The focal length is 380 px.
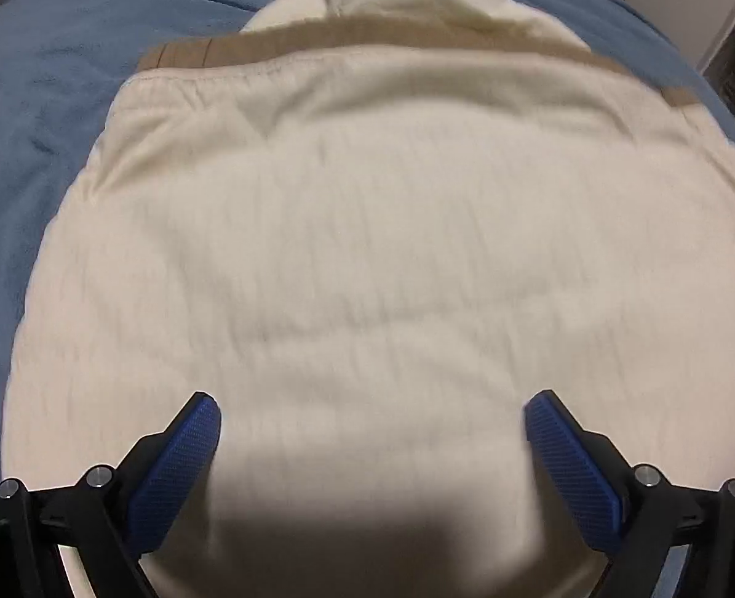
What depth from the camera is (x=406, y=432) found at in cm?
10.7

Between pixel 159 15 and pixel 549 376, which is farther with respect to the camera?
pixel 159 15

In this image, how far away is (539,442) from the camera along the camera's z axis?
3.90 inches

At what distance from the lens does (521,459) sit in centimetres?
10.4

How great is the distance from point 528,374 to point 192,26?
40.2 cm

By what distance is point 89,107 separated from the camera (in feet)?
0.739

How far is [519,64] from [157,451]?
0.675 ft

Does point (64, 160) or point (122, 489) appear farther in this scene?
point (64, 160)

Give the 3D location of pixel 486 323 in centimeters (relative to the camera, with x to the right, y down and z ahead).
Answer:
(3.9, 0.8, 11.9)

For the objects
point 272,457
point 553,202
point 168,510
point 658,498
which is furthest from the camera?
point 553,202

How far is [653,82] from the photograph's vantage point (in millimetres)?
316

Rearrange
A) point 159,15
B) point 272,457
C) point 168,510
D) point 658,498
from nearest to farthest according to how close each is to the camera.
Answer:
point 658,498 < point 168,510 < point 272,457 < point 159,15

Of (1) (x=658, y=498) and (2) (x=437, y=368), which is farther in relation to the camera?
(2) (x=437, y=368)

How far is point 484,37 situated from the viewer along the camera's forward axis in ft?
0.543

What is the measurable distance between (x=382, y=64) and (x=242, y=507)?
0.187 meters

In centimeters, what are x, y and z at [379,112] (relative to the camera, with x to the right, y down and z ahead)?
(0.5, -8.4, 15.7)

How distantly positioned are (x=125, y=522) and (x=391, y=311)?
0.316 ft

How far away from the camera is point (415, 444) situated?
10.6 centimetres

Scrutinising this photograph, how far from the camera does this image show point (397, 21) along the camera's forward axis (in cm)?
16.7

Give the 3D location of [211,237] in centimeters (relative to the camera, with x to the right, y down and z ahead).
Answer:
(-6.0, -2.3, 13.6)

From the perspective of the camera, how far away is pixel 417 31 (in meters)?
0.164

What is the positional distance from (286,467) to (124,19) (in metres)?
0.487

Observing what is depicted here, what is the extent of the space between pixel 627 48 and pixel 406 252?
1.649 feet
